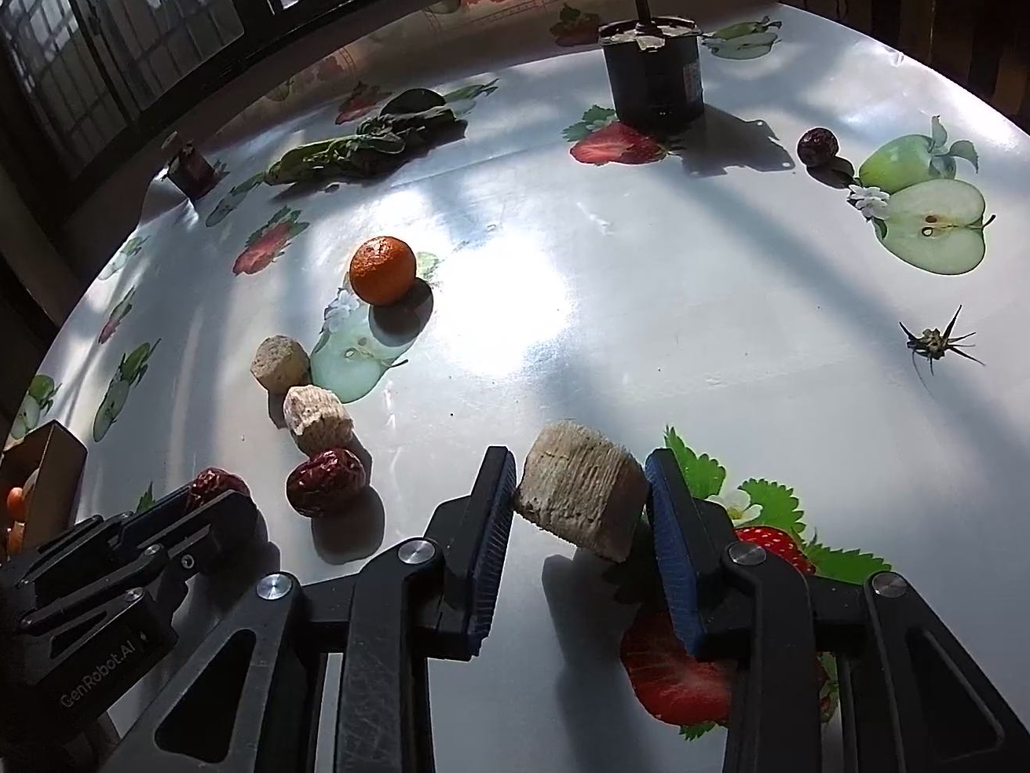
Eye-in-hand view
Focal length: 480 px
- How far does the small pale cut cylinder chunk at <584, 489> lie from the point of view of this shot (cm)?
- That's 10.7 centimetres.
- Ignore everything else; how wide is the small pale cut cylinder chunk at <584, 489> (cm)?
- 3.1 centimetres
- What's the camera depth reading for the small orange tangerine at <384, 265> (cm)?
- That's 20.2 centimetres.
